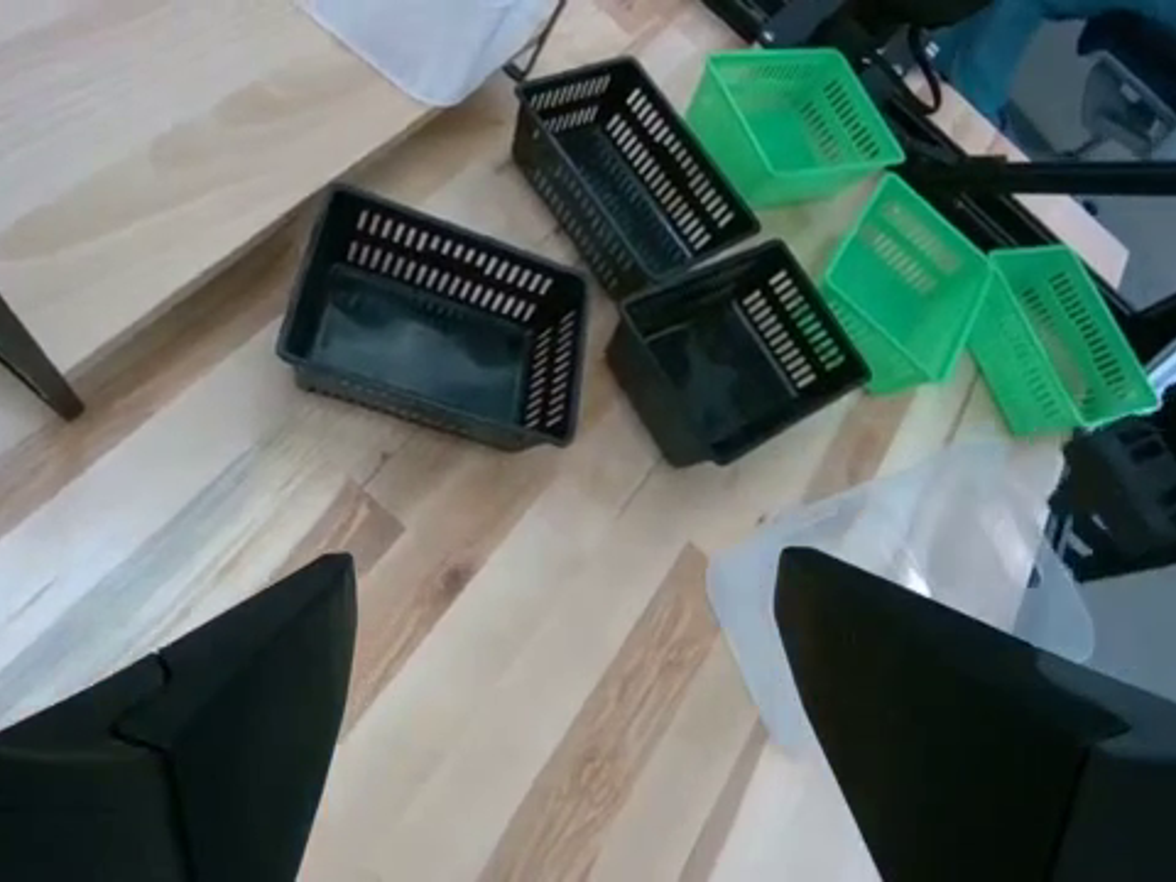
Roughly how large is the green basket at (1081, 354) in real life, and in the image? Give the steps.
Actual span ≈ 16.4 cm
Opposite edges: (1002, 251), (1090, 426)
Apparent span = sqrt((1090 - 1002)^2 + (426 - 251)^2) = 196 px
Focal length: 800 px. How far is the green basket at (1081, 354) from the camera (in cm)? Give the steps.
Distance from the camera = focal length * actual span / apparent span = 800 * 16.4 / 196 = 66.9 cm
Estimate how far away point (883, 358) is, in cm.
55.9
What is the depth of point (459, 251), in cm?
45.6
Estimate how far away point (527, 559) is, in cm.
44.1
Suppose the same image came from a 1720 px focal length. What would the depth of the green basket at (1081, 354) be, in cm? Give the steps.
Distance from the camera = focal length * actual span / apparent span = 1720 * 16.4 / 196 = 143.9 cm
